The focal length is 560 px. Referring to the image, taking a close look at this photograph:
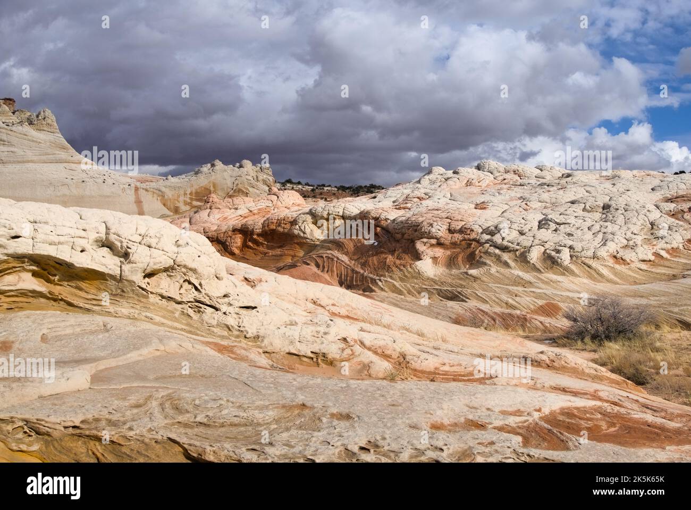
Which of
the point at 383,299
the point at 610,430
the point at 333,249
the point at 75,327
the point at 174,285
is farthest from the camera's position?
the point at 333,249

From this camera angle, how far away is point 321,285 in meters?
13.0

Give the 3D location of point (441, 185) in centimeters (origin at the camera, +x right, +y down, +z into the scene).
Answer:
(449, -325, 2630)

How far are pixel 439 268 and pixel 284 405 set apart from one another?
1490cm

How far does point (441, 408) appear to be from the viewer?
6.11 meters

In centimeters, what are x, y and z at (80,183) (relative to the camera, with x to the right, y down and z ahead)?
(-1062, -286, 2250)

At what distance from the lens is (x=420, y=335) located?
11.9 meters

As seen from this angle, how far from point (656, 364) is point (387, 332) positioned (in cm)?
696

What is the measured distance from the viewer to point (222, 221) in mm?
27500

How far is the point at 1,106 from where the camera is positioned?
24.2 m

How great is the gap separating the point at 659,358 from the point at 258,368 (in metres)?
10.5

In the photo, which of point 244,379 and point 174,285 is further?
point 174,285

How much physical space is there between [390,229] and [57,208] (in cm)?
1515

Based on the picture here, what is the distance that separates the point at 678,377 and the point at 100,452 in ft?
38.7

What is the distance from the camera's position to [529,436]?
5723mm

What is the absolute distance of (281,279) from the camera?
39.4 ft

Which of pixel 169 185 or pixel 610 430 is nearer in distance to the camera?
pixel 610 430

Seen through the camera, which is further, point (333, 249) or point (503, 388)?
point (333, 249)

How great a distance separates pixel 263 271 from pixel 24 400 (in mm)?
7518

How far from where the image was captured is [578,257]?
18.5 m
